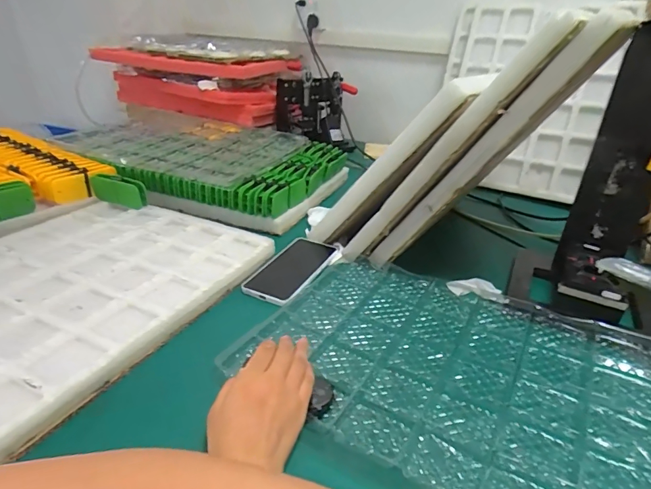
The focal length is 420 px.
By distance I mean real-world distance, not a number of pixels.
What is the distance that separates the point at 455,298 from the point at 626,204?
0.914 ft

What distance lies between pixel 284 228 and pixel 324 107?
54.8 centimetres

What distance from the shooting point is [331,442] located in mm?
391

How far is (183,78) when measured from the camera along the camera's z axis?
3.601 ft

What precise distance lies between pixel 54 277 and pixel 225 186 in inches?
11.00

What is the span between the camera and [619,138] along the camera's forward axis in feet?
1.811

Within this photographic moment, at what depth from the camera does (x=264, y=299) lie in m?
0.576

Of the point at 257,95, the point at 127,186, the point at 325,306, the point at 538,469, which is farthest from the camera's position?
the point at 257,95

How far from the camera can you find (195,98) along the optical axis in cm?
106.5

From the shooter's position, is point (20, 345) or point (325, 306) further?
point (325, 306)

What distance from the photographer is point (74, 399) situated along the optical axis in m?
0.410

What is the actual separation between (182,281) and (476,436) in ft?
1.301

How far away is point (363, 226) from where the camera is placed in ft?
2.074

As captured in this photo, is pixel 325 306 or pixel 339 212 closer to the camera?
pixel 325 306

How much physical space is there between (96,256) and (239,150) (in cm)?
39.1

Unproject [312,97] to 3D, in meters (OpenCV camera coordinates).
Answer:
(-0.034, -0.396, 1.128)

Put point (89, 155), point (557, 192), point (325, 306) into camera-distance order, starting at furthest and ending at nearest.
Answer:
point (557, 192) → point (89, 155) → point (325, 306)

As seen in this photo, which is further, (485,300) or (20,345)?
(485,300)

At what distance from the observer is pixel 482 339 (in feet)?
1.669

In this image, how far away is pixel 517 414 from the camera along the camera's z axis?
41.8cm

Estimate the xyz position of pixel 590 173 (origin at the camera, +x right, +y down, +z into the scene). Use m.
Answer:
(0.385, -0.103, 0.589)

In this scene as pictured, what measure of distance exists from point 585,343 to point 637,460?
0.149m

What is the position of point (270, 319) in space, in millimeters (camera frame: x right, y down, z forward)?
(-67, 92, 519)
